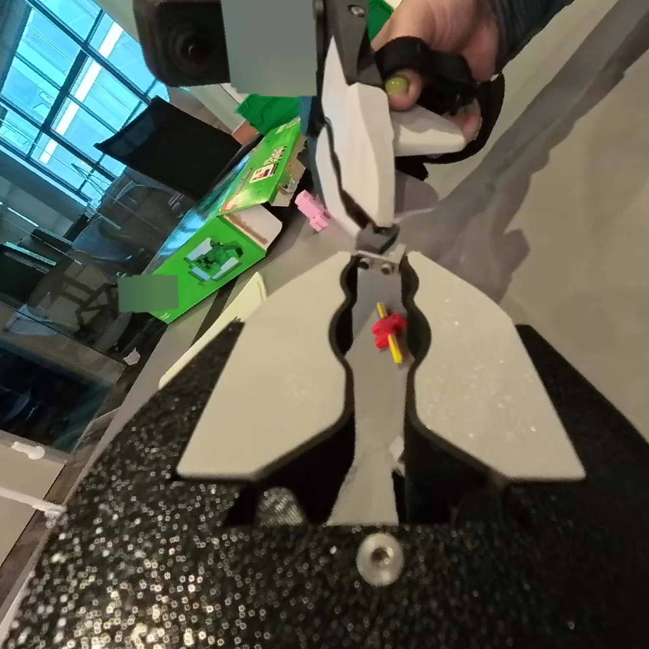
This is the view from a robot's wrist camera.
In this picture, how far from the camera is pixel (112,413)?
343 centimeters
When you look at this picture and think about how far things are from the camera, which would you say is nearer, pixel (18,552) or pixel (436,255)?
pixel (436,255)
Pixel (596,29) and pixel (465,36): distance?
16 centimeters
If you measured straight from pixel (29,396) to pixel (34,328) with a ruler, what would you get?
56 centimeters
